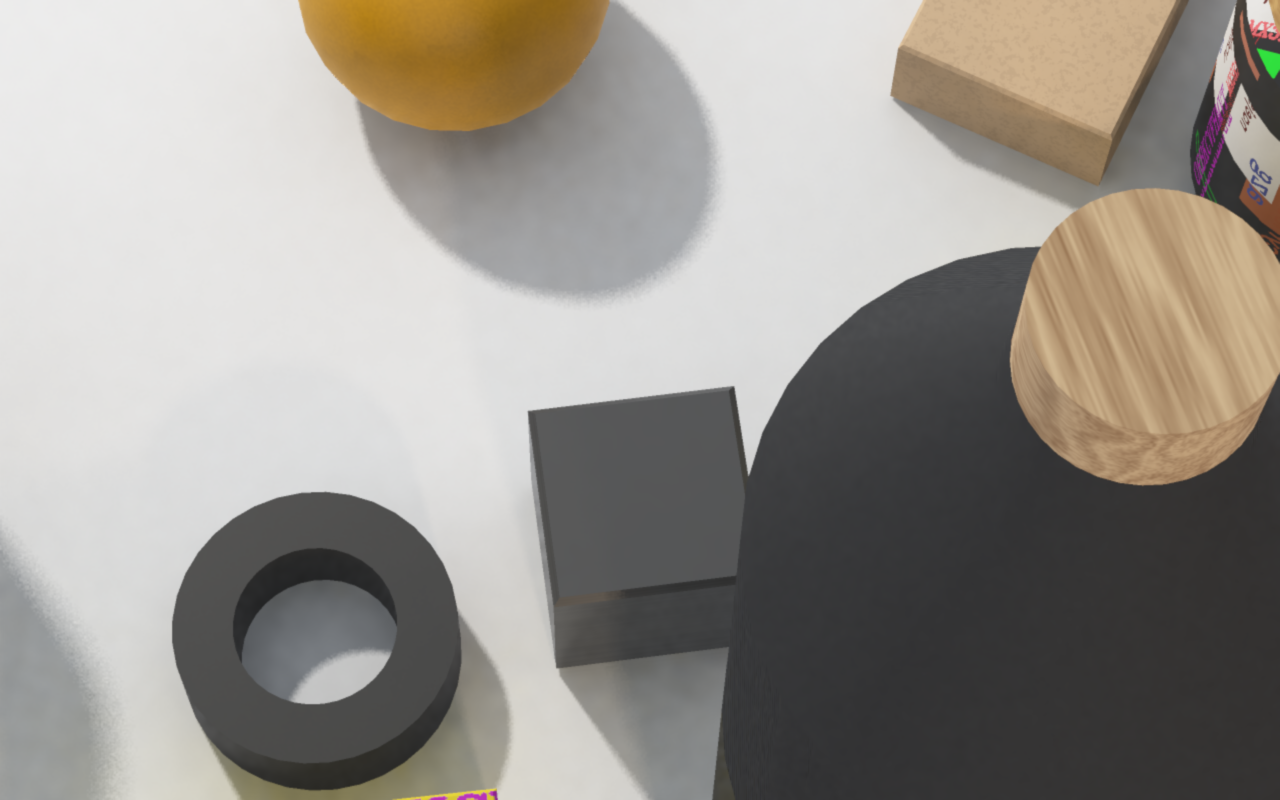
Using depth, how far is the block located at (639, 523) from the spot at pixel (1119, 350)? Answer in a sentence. The Euclidean distance from the block located at (639, 523) to the spot at pixel (1119, 350) measures 28.6 cm.
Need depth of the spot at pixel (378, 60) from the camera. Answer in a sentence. Measured from the camera, the spot at pixel (378, 60) is 70.7 cm away.
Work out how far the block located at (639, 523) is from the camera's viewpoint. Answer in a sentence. The block located at (639, 523) lies at roughly 67.2 cm from the camera.
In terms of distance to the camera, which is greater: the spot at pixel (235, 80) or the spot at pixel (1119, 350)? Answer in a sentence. Of the spot at pixel (235, 80) and the spot at pixel (1119, 350), the one sitting further away is the spot at pixel (235, 80).
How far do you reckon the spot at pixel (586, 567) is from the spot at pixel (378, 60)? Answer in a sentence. Measured in 3D, the distance from the spot at pixel (586, 567) to the spot at pixel (378, 60) is 11.5 cm.
